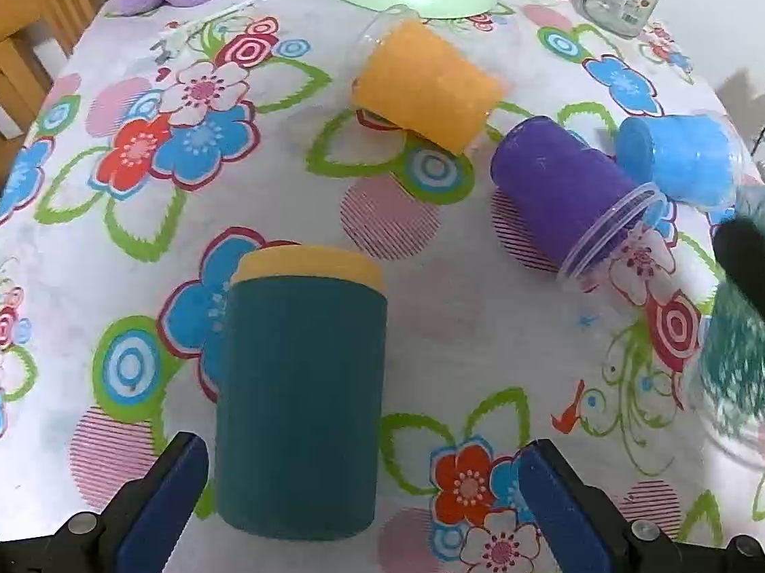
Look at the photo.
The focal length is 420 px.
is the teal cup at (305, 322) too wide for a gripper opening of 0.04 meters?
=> yes
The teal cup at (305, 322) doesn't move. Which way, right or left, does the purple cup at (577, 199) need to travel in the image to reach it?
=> left
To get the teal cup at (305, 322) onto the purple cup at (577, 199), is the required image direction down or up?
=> up
